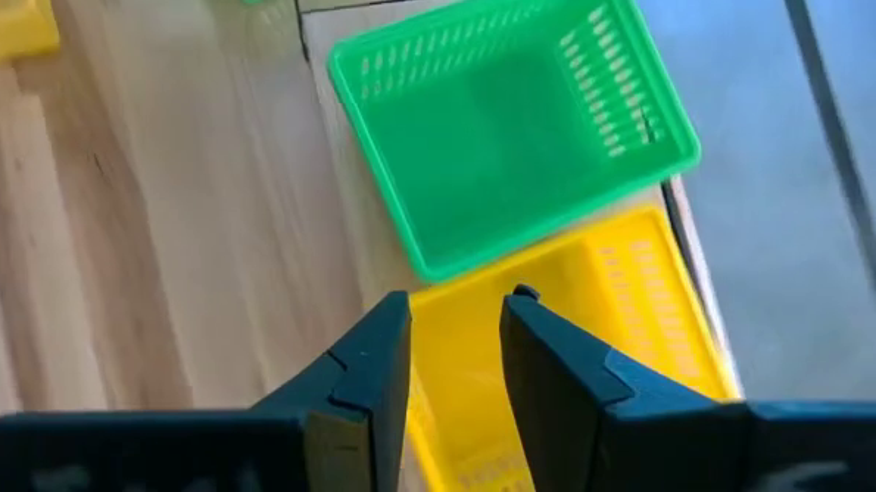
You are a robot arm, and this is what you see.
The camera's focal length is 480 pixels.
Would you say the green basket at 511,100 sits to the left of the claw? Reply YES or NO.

NO.

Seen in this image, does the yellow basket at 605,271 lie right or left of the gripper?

Right.

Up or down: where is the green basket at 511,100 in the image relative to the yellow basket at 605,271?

Up.

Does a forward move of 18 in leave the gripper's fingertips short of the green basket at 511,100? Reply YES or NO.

NO.

